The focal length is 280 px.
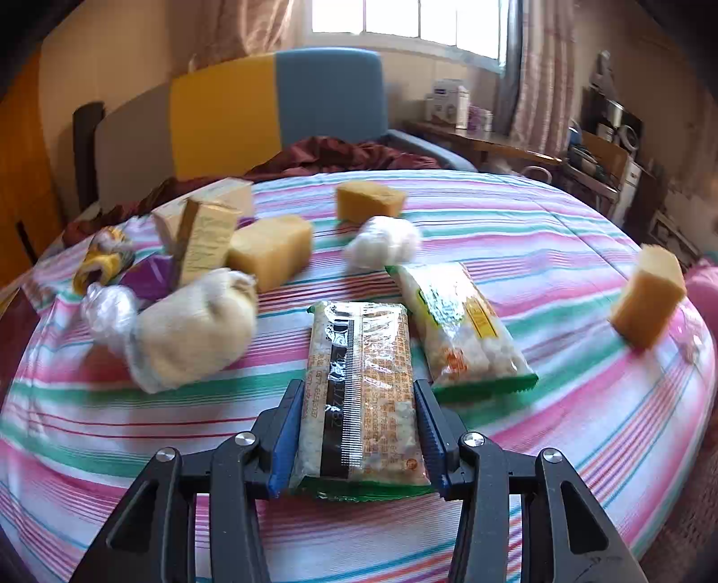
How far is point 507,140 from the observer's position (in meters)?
0.950

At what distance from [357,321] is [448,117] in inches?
47.36

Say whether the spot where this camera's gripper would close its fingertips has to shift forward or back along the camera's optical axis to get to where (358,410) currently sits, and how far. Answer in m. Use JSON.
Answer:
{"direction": "back", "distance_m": 0.032}

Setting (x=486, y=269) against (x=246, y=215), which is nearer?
(x=486, y=269)

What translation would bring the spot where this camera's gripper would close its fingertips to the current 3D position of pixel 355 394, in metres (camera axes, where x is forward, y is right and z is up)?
(-0.027, -0.002, 0.006)

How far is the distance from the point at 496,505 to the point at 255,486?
2.43 inches

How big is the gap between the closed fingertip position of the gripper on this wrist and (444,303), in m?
0.062

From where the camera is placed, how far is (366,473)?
8.1 cm

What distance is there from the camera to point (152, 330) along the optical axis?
0.102m

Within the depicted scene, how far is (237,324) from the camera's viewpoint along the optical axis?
120 mm

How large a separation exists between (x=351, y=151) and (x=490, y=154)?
0.566 m

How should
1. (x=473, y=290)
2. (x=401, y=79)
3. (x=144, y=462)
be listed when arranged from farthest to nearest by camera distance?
(x=401, y=79) > (x=473, y=290) > (x=144, y=462)

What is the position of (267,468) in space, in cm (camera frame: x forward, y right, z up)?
(6.6, -2.5, -4.4)

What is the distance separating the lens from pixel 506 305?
0.582 ft

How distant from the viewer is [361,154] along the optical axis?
1.825 feet

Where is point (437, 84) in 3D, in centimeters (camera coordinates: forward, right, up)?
(84.6, 34.5, 99.1)

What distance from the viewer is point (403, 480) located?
8.0 cm

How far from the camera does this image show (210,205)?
13.8 cm

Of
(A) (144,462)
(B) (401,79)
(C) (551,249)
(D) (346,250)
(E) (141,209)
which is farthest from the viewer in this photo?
(B) (401,79)

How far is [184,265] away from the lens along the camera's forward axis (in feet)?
0.468

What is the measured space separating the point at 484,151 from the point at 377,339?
3.006ft

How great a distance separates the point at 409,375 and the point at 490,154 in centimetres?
98.7

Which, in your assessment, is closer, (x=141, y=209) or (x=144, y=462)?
(x=144, y=462)

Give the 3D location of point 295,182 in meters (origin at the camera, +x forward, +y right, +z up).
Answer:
(0.364, -0.091, 0.191)

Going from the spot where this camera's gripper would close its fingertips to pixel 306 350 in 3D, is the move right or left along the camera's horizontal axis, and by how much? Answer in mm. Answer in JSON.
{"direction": "left", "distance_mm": 29}

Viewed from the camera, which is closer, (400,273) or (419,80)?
(400,273)

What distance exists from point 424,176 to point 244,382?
398mm
